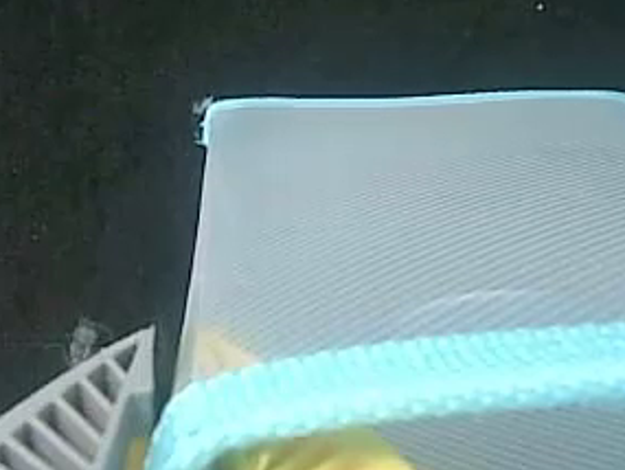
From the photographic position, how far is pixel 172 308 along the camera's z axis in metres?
0.293

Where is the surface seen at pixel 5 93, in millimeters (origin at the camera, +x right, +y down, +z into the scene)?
(-91, -42, 293)

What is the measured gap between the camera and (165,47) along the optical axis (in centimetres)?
29.6

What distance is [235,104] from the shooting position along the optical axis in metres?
0.297

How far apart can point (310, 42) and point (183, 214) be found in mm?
64

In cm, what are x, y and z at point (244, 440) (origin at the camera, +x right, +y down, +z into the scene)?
(-0.7, 2.1, 10.3)

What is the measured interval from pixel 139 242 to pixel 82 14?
0.071m

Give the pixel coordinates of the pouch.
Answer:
(536, 260)

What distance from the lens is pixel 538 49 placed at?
30.3 cm

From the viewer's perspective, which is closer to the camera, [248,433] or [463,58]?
[248,433]

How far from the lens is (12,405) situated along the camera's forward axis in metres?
0.288

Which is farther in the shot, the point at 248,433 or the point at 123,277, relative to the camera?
the point at 123,277

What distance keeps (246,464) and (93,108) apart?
208mm

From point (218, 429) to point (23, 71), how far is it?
0.216 meters

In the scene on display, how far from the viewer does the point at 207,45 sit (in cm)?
29.7

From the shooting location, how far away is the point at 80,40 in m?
0.295

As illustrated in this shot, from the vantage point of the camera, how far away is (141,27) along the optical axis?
296 millimetres

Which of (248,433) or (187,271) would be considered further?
(187,271)
